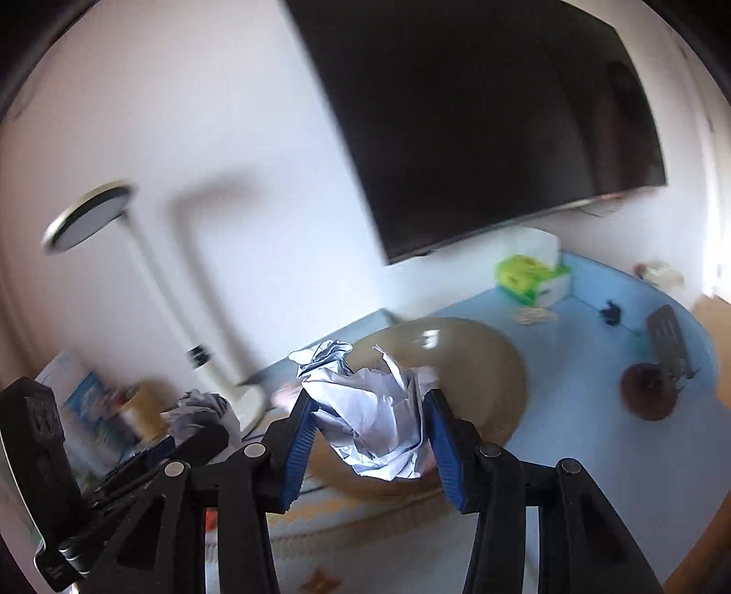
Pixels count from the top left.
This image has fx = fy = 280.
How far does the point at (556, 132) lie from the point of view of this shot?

Its depth is about 13.1 in.

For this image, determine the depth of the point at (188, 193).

Roughly 15.1 in from the viewpoint.

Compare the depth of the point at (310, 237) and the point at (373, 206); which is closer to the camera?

the point at (373, 206)

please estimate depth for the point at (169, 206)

15.0 in from the camera.

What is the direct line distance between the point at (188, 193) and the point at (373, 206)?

Roughly 13.0 in in a straight line.

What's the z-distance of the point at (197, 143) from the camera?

I'd estimate 13.7 in.

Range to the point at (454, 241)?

15.7 in or so.

